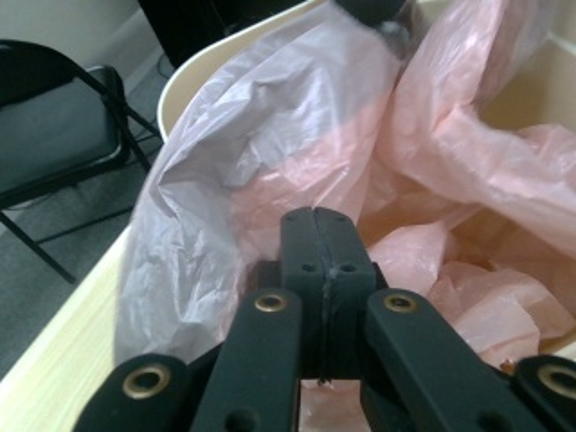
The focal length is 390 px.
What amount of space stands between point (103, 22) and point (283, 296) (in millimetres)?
1877

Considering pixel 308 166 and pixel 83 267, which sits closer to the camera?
pixel 308 166

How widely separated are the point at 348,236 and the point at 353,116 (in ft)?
0.176

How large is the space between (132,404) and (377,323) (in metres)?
0.041

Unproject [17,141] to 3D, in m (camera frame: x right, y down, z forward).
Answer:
(-0.726, -0.200, 1.017)

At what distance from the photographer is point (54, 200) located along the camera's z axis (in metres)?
1.463

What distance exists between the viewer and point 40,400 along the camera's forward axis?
1.341 feet

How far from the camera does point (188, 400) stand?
55 mm

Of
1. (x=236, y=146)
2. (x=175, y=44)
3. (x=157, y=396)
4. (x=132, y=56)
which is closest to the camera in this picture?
(x=157, y=396)

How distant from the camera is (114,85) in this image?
1.078 m

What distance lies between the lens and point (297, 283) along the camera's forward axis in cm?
8.1

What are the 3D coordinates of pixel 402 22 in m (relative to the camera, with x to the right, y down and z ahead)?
(0.040, -0.069, 0.140)

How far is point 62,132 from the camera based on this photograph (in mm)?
1003

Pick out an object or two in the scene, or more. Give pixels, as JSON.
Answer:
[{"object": "bag", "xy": [254, 180]}]

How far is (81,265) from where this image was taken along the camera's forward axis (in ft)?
4.221

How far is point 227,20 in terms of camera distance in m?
1.621

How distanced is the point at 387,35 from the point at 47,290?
4.715 ft

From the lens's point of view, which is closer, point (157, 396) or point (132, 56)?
point (157, 396)
